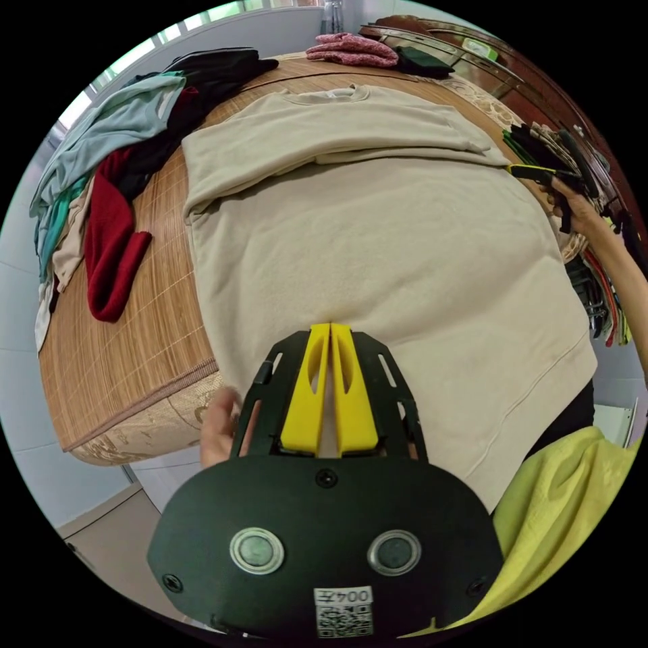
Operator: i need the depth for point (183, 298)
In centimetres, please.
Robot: approximately 17 centimetres
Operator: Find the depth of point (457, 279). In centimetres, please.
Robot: approximately 16 centimetres
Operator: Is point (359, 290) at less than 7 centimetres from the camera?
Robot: no
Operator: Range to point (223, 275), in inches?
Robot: approximately 6 inches
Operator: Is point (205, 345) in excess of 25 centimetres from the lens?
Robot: no
